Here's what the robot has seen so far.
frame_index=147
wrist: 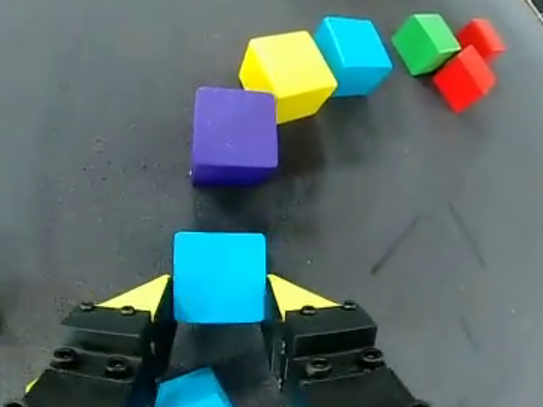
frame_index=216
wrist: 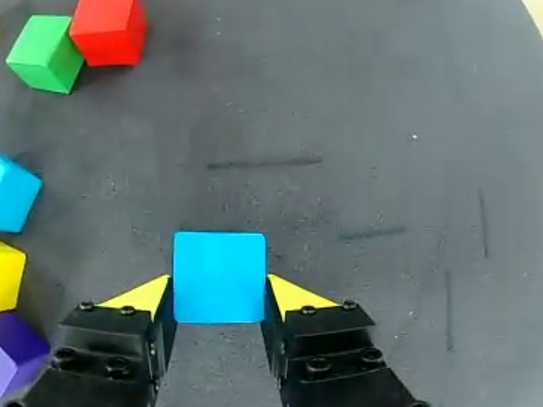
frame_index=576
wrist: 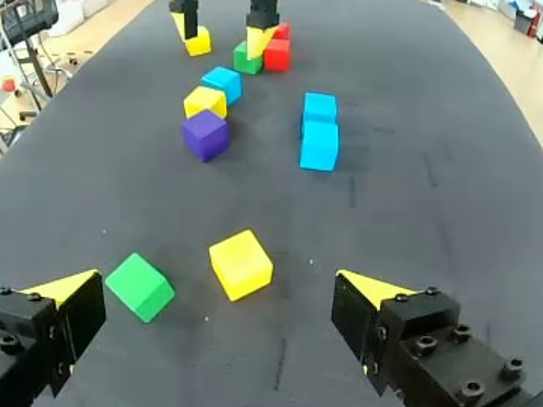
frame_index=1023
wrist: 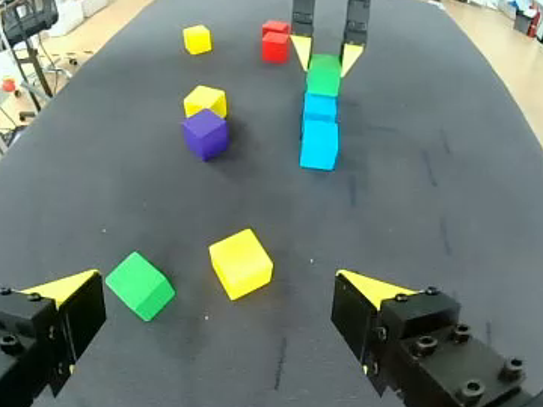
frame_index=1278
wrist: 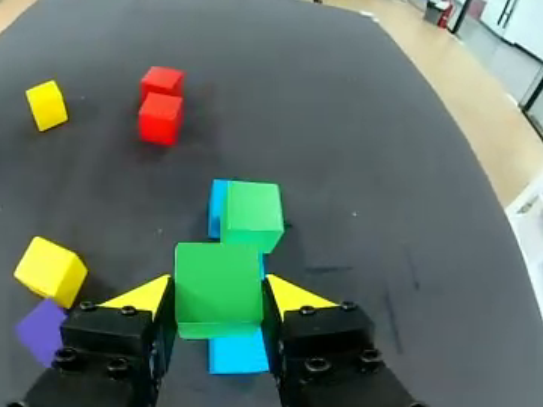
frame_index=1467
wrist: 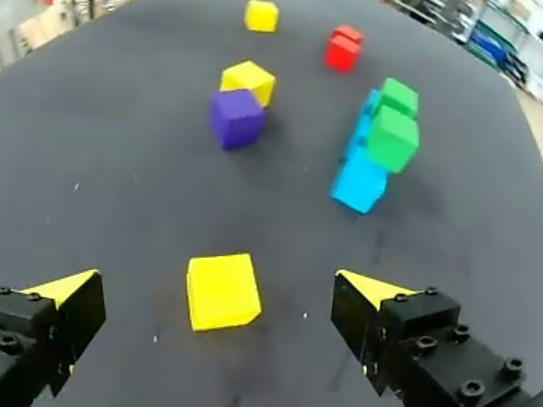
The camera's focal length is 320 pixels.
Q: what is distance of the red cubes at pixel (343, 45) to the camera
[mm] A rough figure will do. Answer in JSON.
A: {"result_mm": 320}
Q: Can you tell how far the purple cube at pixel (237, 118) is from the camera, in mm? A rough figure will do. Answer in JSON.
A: {"result_mm": 209}
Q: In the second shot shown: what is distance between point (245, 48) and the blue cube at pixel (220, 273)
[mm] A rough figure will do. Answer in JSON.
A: {"result_mm": 115}
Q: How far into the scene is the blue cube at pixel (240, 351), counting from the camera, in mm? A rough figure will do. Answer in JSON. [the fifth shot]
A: {"result_mm": 152}
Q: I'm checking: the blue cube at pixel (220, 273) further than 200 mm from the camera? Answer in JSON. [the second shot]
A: {"result": false}
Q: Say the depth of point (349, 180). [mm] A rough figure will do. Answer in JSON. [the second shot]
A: {"result_mm": 147}
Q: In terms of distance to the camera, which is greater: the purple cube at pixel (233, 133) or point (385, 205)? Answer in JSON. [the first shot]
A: {"result": "point (385, 205)"}
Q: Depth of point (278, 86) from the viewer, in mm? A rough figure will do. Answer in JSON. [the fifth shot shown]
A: {"result_mm": 337}
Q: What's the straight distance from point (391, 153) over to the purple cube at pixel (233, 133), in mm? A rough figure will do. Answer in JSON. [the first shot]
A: {"result_mm": 96}
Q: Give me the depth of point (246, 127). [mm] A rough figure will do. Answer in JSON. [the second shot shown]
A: {"result_mm": 144}
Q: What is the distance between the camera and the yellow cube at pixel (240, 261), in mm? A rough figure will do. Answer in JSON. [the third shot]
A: {"result_mm": 193}
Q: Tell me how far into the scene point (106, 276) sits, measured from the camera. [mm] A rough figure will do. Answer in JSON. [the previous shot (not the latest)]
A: {"result_mm": 182}
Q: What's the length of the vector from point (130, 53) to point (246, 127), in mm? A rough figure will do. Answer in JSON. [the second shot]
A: {"result_mm": 69}
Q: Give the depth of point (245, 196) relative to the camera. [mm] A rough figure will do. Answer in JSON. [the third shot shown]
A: {"result_mm": 262}
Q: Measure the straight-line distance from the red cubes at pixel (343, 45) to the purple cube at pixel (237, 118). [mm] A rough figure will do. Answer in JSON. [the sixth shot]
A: {"result_mm": 193}
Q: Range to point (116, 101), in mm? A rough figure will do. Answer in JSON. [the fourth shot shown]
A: {"result_mm": 333}
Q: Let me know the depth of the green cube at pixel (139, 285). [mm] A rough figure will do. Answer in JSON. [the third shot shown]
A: {"result_mm": 179}
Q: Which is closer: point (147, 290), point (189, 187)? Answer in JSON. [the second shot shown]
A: {"result": "point (147, 290)"}
